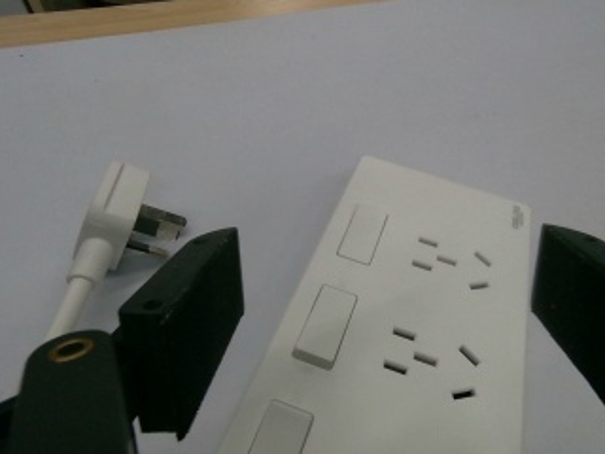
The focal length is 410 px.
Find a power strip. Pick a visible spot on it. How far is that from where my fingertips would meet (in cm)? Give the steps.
Where the fingertips would meet: at (379, 254), depth ≈ 11.4 cm
Power strip: at (390, 375), depth ≈ 13.3 cm
Ahead = object depth - fingertip depth = 13.3 - 11.4 = 1.9 cm
Right of the fingertips ≈ 0.5 cm
Down from the fingertips ≈ 4.1 cm
Distance = √(ahead² + right² + down²) = √(1.9² + 0.5² + 4.1²) = 4.5 cm
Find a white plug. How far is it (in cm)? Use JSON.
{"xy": [120, 214], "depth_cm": 15.2}
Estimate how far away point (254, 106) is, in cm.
25.6
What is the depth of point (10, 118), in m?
0.23
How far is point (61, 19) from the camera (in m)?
0.33
